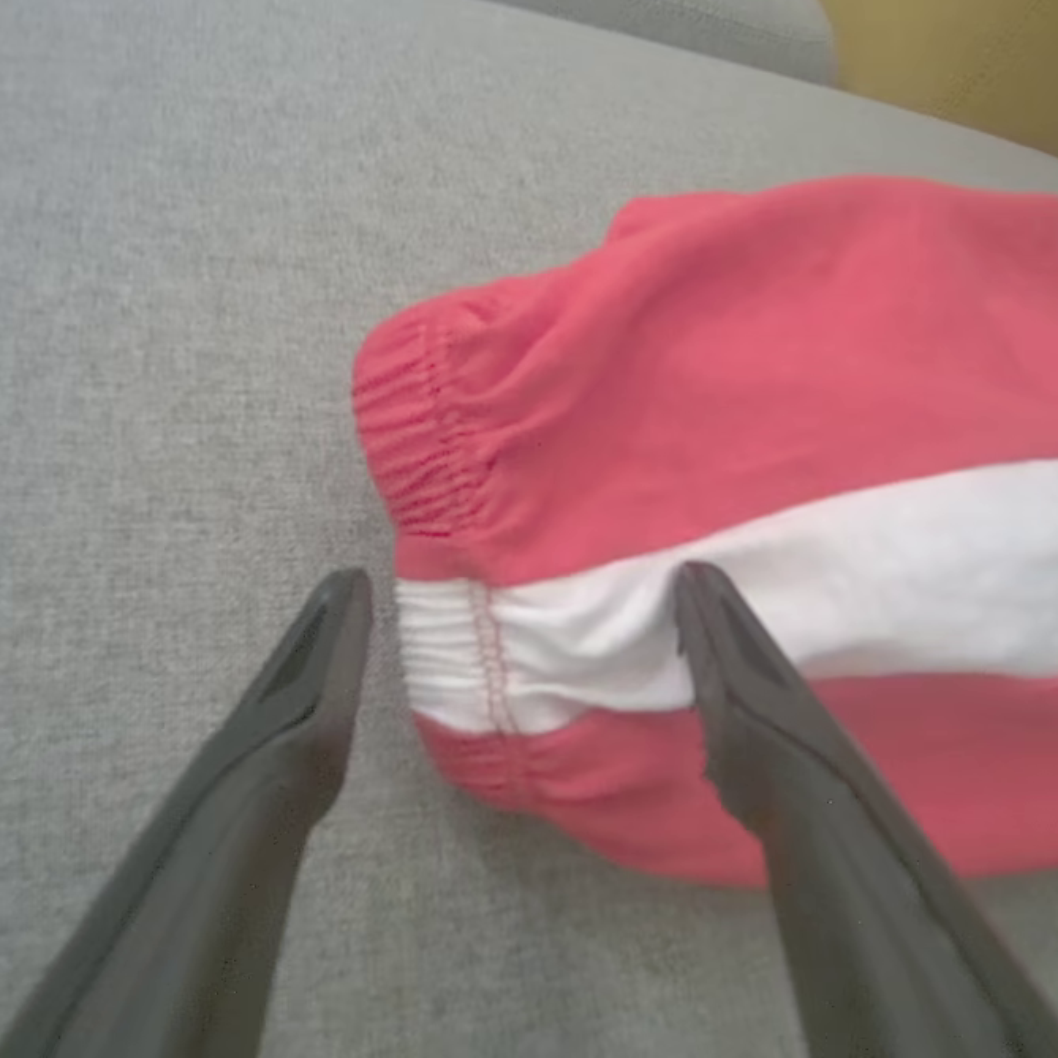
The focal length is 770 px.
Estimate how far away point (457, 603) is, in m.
0.106
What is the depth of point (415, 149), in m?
0.212
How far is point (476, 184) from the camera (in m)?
0.212
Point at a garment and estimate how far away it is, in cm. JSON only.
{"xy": [916, 396], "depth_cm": 12.1}
